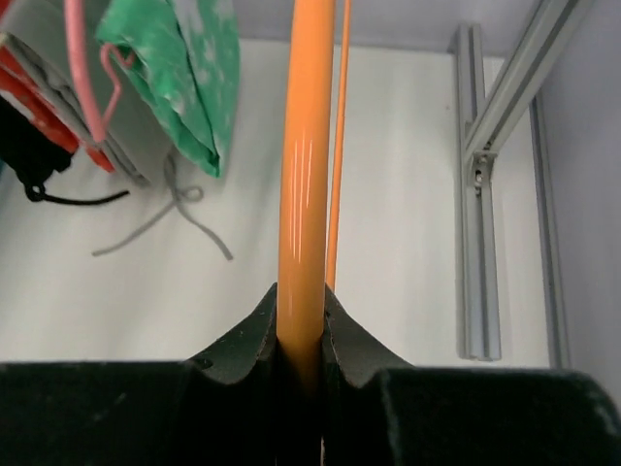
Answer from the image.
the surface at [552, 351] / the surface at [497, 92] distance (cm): 34.8
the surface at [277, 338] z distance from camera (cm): 9.2
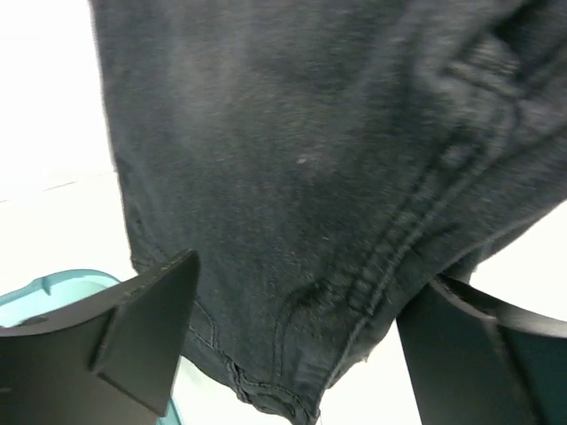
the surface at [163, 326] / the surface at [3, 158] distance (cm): 63.8
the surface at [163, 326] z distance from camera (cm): 11.2
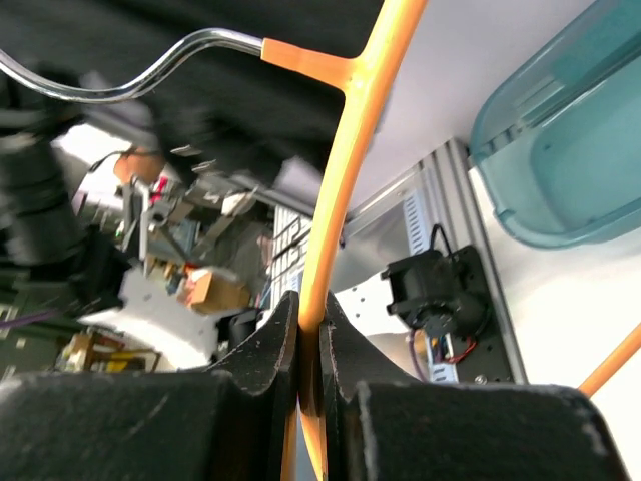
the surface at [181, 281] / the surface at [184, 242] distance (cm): 42.4
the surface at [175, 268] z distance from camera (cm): 375.0
